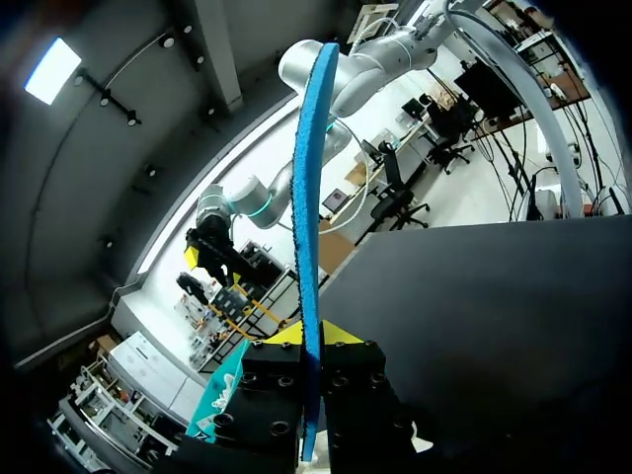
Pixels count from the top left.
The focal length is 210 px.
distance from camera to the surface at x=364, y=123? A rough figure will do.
3.4 m
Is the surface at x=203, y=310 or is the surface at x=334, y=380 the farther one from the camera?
The surface at x=203, y=310
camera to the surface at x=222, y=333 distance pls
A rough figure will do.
2.7 m
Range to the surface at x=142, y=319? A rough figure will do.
2.4 m
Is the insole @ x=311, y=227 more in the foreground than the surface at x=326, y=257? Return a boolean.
True
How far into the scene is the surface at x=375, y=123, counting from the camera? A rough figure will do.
3.4 m
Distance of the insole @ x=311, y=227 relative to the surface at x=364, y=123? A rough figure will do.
4.1 m
